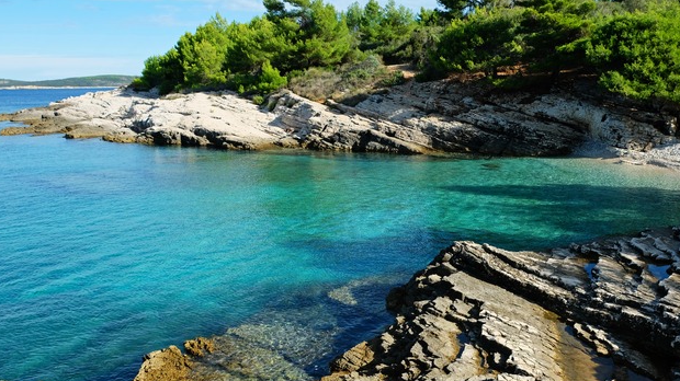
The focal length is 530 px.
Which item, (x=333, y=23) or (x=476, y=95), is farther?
(x=333, y=23)

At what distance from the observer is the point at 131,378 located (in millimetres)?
11379

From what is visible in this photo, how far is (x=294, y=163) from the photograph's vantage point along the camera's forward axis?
122 ft

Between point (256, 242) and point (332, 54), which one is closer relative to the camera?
point (256, 242)

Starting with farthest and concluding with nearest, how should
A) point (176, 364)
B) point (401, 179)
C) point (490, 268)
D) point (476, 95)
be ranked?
point (476, 95) → point (401, 179) → point (490, 268) → point (176, 364)

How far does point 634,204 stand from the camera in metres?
23.0

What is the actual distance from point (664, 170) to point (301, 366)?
2650 cm

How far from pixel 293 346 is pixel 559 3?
37958mm

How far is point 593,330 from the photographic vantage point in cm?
1145

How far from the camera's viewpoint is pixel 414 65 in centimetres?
5433

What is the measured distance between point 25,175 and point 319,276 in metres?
25.2

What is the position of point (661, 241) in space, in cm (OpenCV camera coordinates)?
(927, 147, 1501)

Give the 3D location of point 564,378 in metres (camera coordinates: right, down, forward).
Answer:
(4.20, 3.51, 9.89)

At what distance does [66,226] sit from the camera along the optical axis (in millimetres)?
22384

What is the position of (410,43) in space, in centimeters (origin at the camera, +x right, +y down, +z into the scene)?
(778, -1620, 5783)

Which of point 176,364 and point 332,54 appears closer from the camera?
point 176,364

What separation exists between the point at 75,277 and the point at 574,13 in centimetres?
3925

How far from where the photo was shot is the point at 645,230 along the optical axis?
55.1 feet

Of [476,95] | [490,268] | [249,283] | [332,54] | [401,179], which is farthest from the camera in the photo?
[332,54]

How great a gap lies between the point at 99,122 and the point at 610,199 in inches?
2050

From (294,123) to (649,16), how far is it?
27.4 metres

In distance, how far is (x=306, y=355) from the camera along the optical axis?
39.4 feet

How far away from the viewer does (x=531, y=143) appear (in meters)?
37.5
